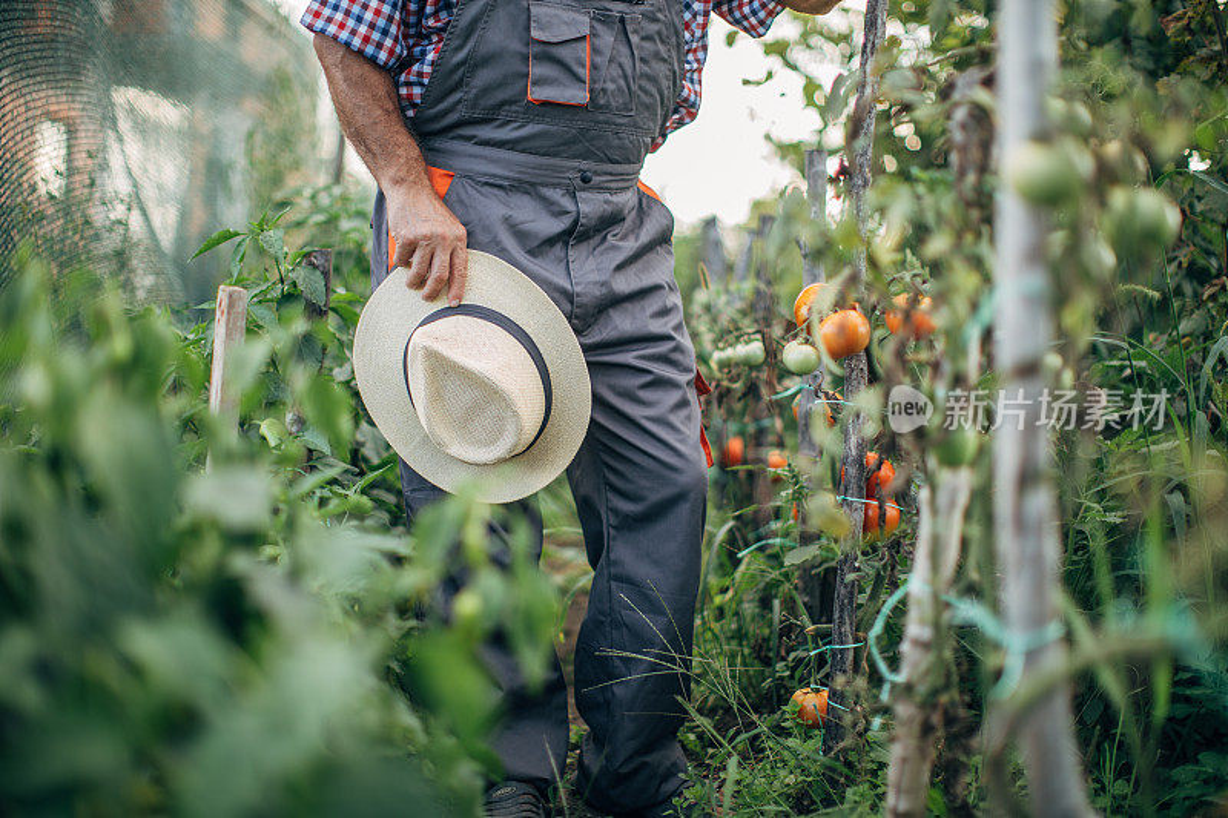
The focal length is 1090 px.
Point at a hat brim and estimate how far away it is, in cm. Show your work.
Pixel: (402, 416)
Opposite edges: (366, 306), (574, 453)
Span in pixels = √((574 − 366)² + (453 − 306)²) = 255 px
True span ≈ 32.3 cm
Distance from the camera = focal length × true span / span in pixels = 1090 × 32.3 / 255 = 138.1 cm
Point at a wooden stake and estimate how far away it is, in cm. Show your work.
Pixel: (811, 384)
Opposite edges: (811, 149), (811, 619)
Span in pixels = 619 − 149 = 470 px
True span ≈ 70.8 cm
Distance from the camera = focal length × true span / span in pixels = 1090 × 70.8 / 470 = 164.2 cm
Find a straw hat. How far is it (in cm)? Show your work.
Pixel: (476, 382)
Opposite edges: (372, 296), (568, 459)
Span in pixels = √((568 − 372)² + (459 − 296)²) = 255 px
True span ≈ 31.5 cm
Distance from the camera = focal length × true span / span in pixels = 1090 × 31.5 / 255 = 134.6 cm
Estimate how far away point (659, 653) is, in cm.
138.8
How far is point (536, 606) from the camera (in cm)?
71.1
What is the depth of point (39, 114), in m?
1.583
